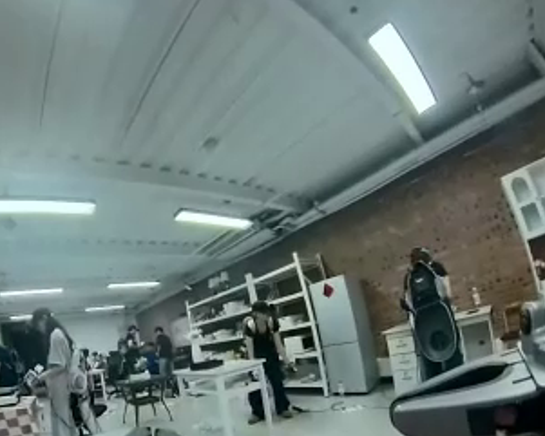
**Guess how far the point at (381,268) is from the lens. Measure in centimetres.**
Approximately 396.2 cm.

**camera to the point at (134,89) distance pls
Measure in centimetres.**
Approximately 191.8 cm.

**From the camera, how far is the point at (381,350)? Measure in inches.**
Approximately 147.4 in.

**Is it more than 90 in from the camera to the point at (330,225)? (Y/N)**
Y.

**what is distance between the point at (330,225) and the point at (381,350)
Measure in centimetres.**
Approximately 193.7 cm.

